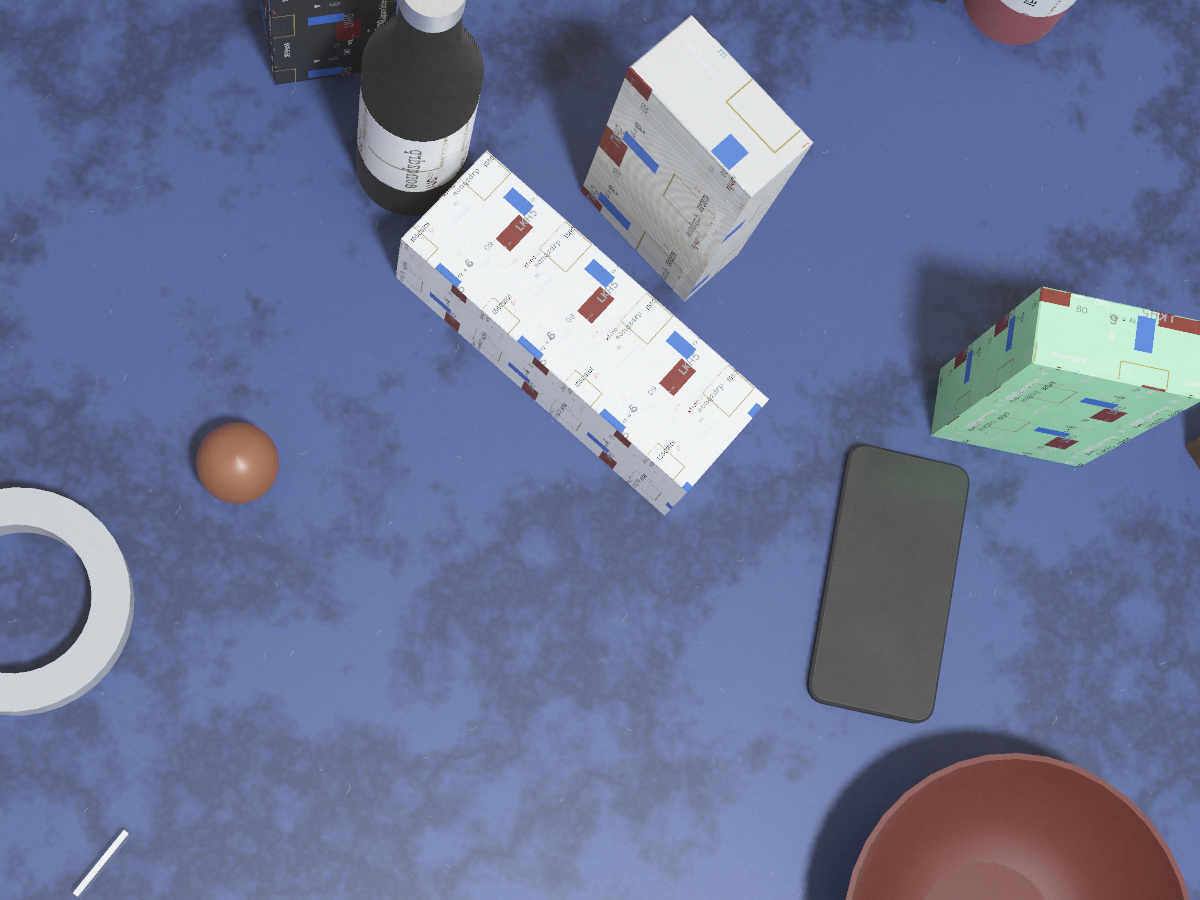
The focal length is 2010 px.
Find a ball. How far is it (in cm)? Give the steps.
Pixel: (237, 463)
Endpoints: (196, 463), (278, 463)
Span in pixels = 278 − 196 = 82 px
Actual span ≈ 4.2 cm
Distance from the camera = focal length × actual span / span in pixels = 2010 × 4.2 / 82 = 103.0 cm
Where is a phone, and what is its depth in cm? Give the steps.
Pixel: (888, 584)
Endpoints: (867, 713), (912, 455)
Span in pixels = √((912 − 867)² + (713 − 455)²) = 262 px
Actual span ≈ 14.6 cm
Distance from the camera = focal length × actual span / span in pixels = 2010 × 14.6 / 262 = 112.0 cm
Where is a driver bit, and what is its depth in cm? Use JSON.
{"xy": [101, 863], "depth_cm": 101.7}
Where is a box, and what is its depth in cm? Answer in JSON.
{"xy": [691, 157], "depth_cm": 97.6}
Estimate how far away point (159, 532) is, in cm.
106.1
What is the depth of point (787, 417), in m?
1.122
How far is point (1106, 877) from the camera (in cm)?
107.1
